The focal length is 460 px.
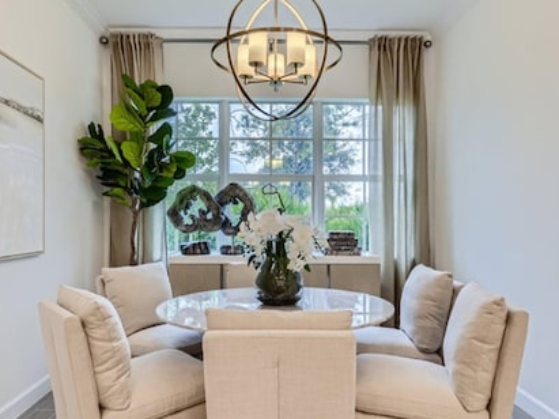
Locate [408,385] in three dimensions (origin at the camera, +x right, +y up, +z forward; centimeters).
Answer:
(53, -73, 190)

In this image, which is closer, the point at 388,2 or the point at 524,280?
the point at 524,280

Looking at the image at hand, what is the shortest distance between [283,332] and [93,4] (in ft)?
10.9

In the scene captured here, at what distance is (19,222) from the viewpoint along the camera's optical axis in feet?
9.00

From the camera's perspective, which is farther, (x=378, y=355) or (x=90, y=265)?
(x=90, y=265)

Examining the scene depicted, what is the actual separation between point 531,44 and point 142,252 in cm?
330

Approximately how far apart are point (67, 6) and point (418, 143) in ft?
10.1

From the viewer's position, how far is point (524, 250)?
291cm

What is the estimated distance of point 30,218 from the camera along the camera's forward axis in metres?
2.87

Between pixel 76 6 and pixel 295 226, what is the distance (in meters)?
2.66

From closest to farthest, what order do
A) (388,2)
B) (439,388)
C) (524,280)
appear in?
1. (439,388)
2. (524,280)
3. (388,2)

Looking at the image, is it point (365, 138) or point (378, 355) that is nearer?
point (378, 355)

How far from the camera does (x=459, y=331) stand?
1.88 meters

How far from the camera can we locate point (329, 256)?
13.5 ft

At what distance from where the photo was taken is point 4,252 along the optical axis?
8.45 ft

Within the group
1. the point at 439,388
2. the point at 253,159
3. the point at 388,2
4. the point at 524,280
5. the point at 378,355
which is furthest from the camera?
the point at 253,159

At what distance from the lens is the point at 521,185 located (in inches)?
116

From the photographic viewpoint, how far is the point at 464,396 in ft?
5.87

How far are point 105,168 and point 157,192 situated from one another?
0.46 metres

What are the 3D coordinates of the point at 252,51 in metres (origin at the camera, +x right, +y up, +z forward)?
(-0.13, 0.77, 2.29)

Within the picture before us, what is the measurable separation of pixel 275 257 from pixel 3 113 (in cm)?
171

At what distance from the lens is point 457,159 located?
3908 millimetres

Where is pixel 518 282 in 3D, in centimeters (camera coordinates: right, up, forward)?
(153, -47, 297)
